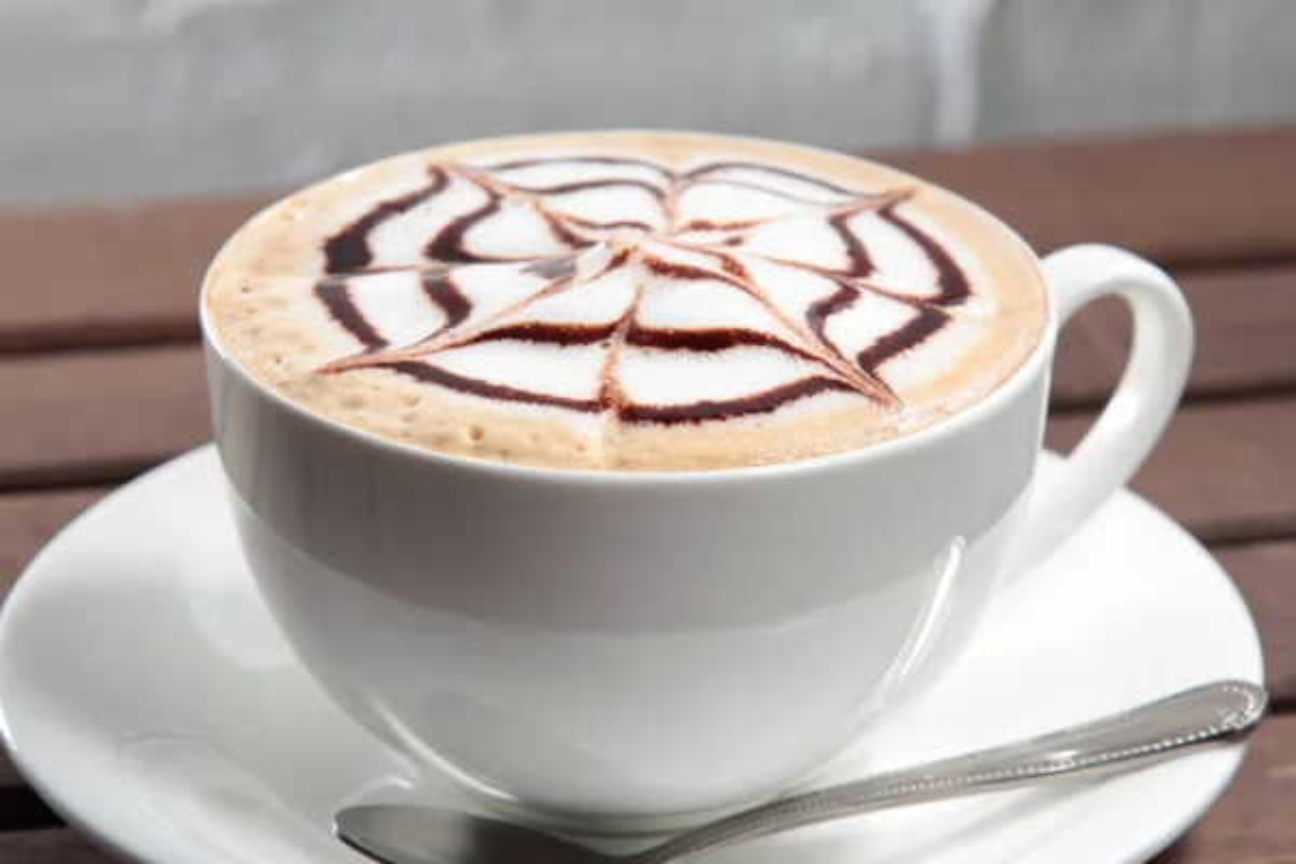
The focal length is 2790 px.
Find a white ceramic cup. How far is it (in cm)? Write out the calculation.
Location: (670, 575)
Edge pixels: (290, 636), (1145, 454)
Apparent size = √((1145 − 290)² + (636 − 454)²) = 874 px
True size ≈ 11.0 cm
Depth = focal length × true size ÷ apparent size = 2790 × 11.0 ÷ 874 = 35.1 cm
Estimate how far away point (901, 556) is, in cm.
35.2
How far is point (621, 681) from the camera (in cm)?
34.8
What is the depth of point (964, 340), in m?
0.37
